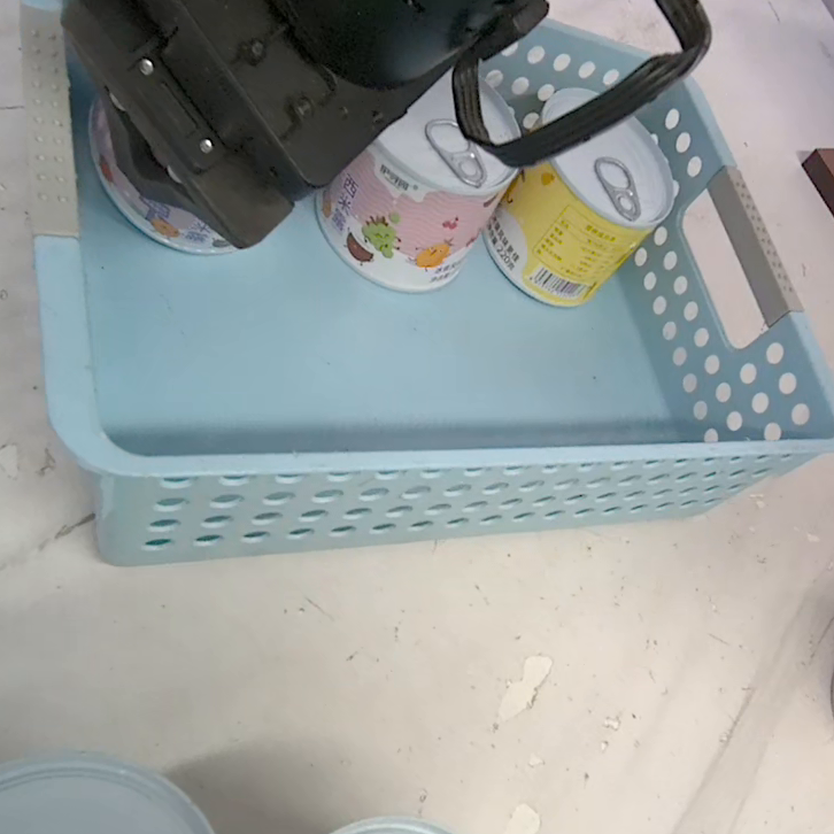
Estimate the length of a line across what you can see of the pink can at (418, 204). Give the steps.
Real span ≈ 7.3 cm
Edge pixels: (352, 267), (479, 147)
Apparent span = √((479 - 352)² + (267 - 147)²) = 175 px
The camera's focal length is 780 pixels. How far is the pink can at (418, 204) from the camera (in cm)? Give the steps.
Distance = focal length · real span / apparent span = 780 · 7.3 / 175 = 32.5 cm
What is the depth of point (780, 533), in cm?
40.8
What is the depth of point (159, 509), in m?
0.215
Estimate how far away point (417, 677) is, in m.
0.283
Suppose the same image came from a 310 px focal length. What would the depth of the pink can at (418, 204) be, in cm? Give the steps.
Distance = focal length · real span / apparent span = 310 · 7.3 / 175 = 12.9 cm
